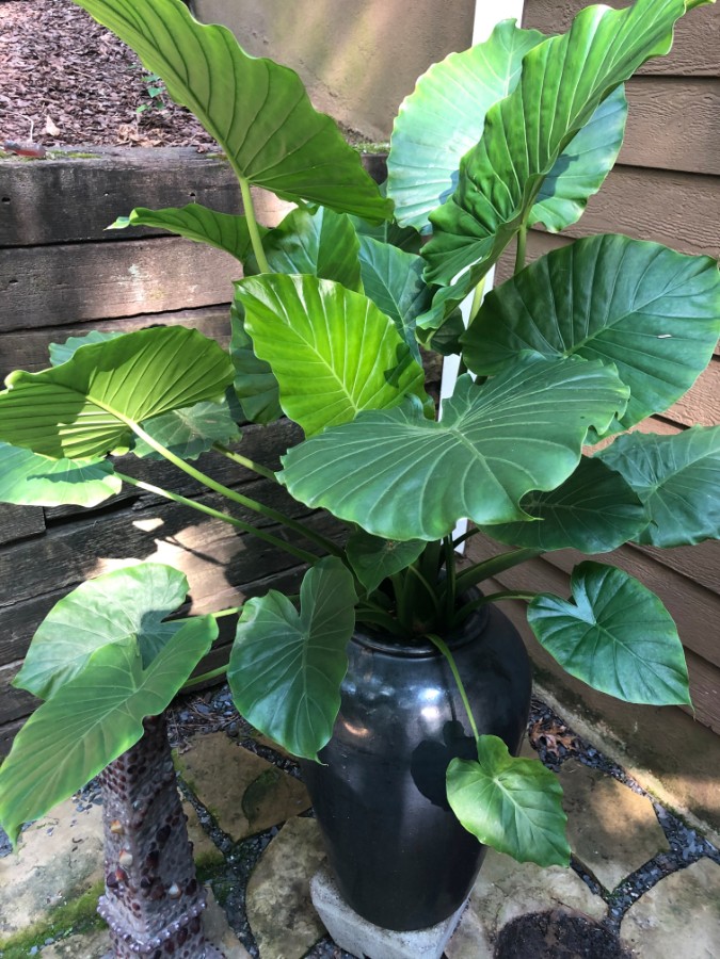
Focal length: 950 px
depth check: the stone paver at (239, 785) vs the plant stalk at (237, 496), which is farther
Answer in a sentence.
=> The stone paver is the more distant one.
Please report the distance between the lens and point (697, 770). Answer in a sentence.
=> It's roughly 215 cm from the lens.
which is deeper the heart-shaped leaf at (456, 452) or the black ceramic planter at (411, 767)
Tell me briefly.
=> the black ceramic planter
Does point (527, 802) fall at a range of less than 60 cm from the camera? Return a boolean.
=> False
